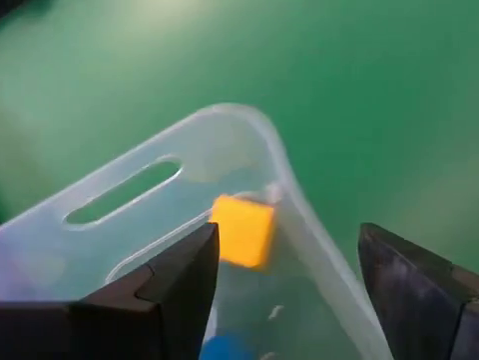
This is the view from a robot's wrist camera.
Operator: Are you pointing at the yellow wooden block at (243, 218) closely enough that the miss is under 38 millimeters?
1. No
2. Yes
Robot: 2
